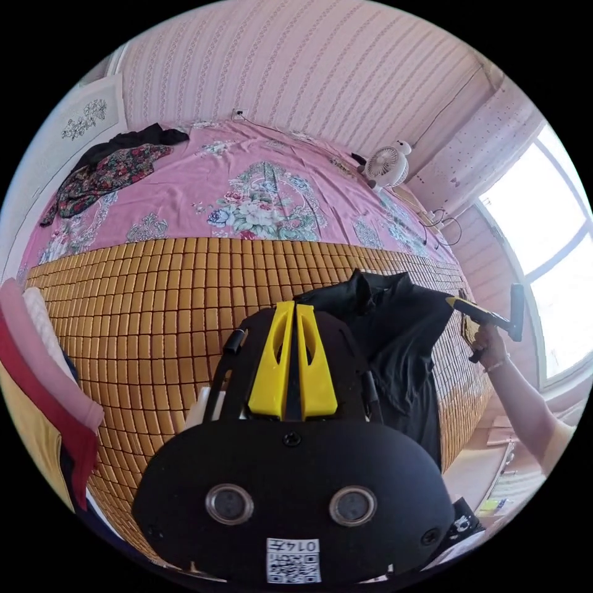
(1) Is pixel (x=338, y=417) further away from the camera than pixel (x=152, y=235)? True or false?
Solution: false
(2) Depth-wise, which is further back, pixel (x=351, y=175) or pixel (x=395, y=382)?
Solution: pixel (x=351, y=175)
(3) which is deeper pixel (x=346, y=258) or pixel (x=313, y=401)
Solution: pixel (x=346, y=258)
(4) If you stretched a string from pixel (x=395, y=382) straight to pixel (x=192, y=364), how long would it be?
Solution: about 41.5cm
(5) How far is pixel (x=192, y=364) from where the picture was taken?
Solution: about 22.7cm
